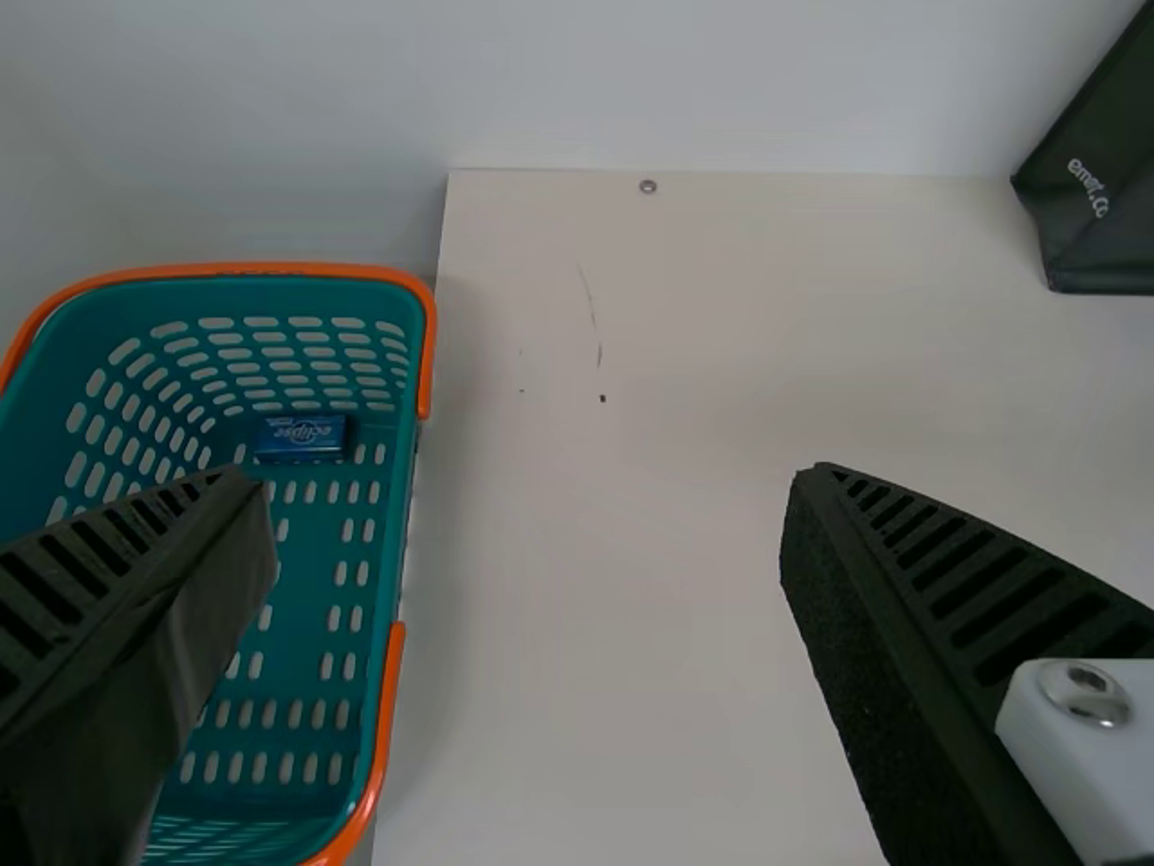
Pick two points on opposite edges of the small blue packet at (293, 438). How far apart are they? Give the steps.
Real size ≈ 8.0 cm
Opposite edges: (256, 438), (345, 438)
Size in the image = 345 - 256 = 89 px
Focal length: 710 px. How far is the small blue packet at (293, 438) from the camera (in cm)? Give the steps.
Distance from the camera = focal length * real size / size in the image = 710 * 8.0 / 89 = 63.8 cm
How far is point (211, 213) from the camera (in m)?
0.637
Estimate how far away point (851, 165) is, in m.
0.595
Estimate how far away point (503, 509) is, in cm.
46.4
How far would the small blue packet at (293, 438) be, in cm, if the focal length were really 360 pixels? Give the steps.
Distance from the camera = focal length * real size / size in the image = 360 * 8.0 / 89 = 32.4 cm
